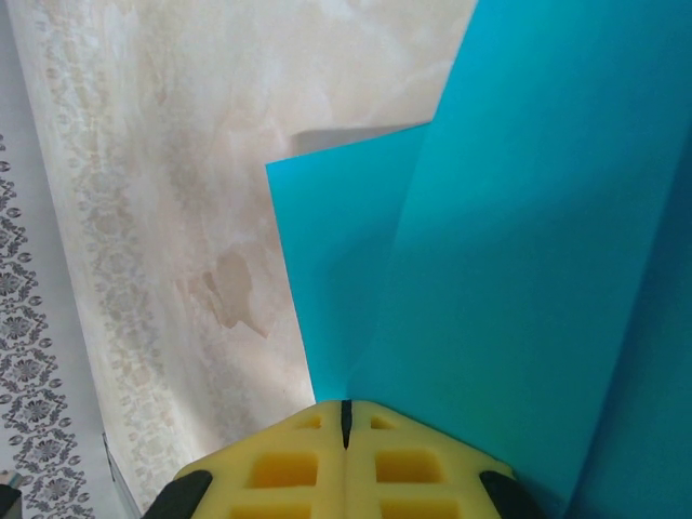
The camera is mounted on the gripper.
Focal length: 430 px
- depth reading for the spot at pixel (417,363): 78 millimetres
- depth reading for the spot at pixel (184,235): 166 millimetres
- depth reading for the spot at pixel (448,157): 64 millimetres
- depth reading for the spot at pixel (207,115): 129 millimetres
